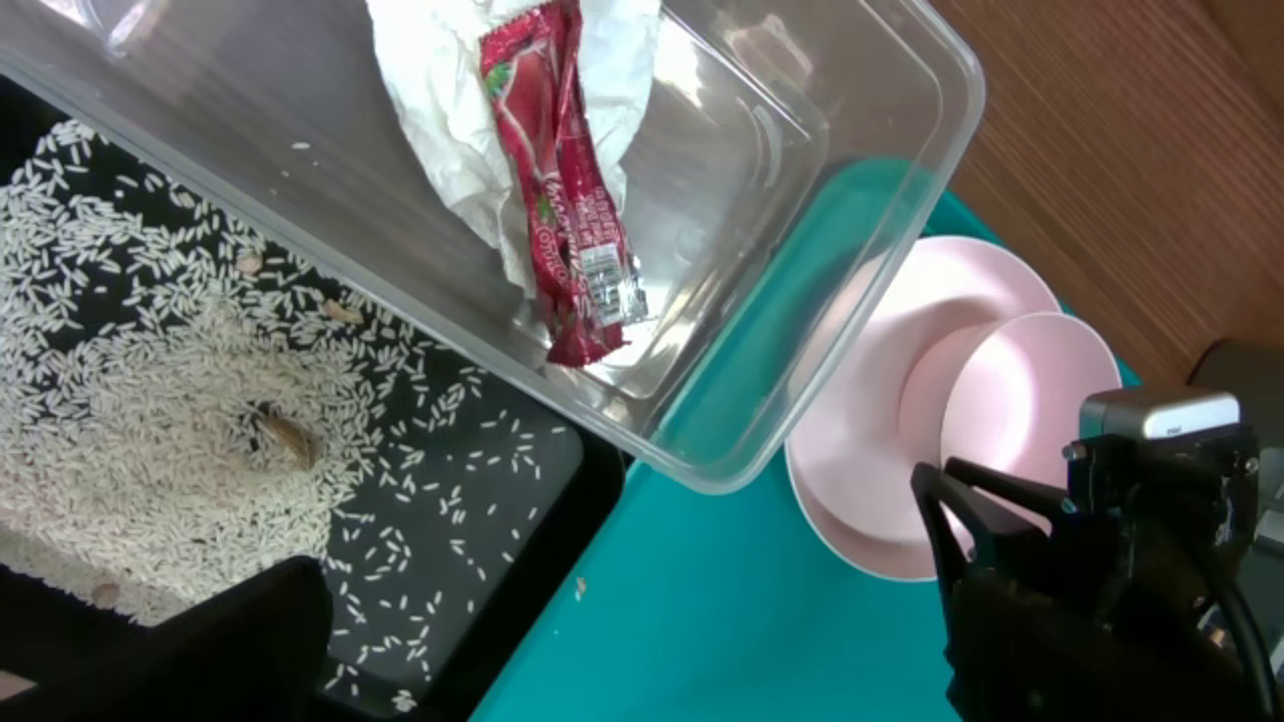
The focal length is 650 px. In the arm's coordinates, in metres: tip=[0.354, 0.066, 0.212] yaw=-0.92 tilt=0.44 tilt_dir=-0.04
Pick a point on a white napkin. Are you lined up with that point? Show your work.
White napkin: at (430, 31)
Where the gripper would land: (507, 382)
Offset right in the image ~ -0.029 m
Offset up in the image ~ 0.137 m
Image right, in the arm's axes = (cos(yaw), sin(yaw)) = (cos(-0.92), sin(-0.92)) = (0.606, -0.796)
Image up, in the arm's axes = (-sin(yaw), cos(yaw)) = (0.796, 0.606)
Move = offset right * image right + offset up * image up = -0.029 * (0.606, -0.796) + 0.137 * (0.796, 0.606) = (0.091, 0.106) m
Target = tip + move = (0.354, 0.066) + (0.091, 0.106) = (0.445, 0.172) m
Length of the move = sqrt(0.091**2 + 0.106**2) = 0.140 m
Lined up (within 0.02 m)? 0.140 >= 0.02, so no
